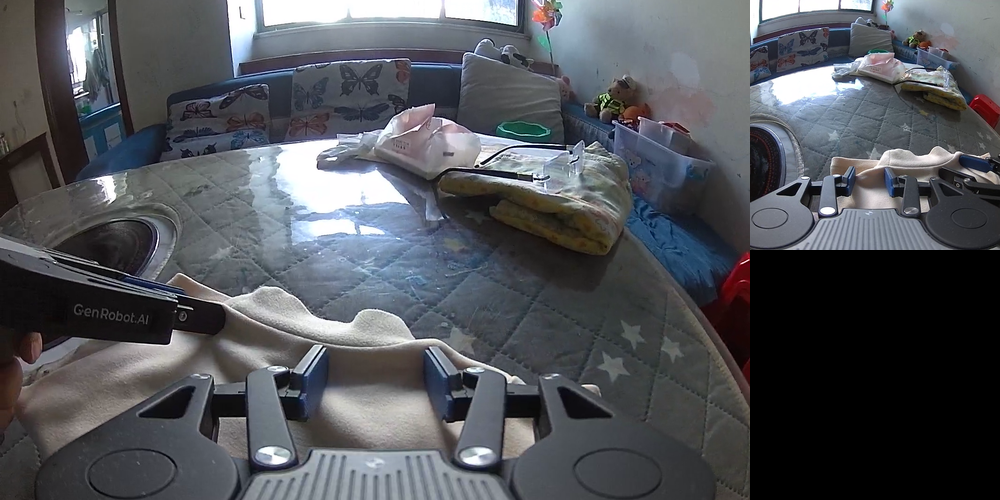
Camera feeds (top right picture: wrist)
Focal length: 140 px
Please compare the cream fleece garment at (x=907, y=159) and the blue sofa at (x=838, y=41) and say which is nearer to the camera.
1) the blue sofa
2) the cream fleece garment
-> 2) the cream fleece garment
Quick one: the quilted grey desk at (x=868, y=115) or pixel (x=883, y=161), which is farther out from the camera?
1) the quilted grey desk at (x=868, y=115)
2) pixel (x=883, y=161)
-> 1) the quilted grey desk at (x=868, y=115)
Estimate the camera's range to pixel (x=847, y=187).
1) 9.5 cm
2) 20.8 cm
-> 1) 9.5 cm
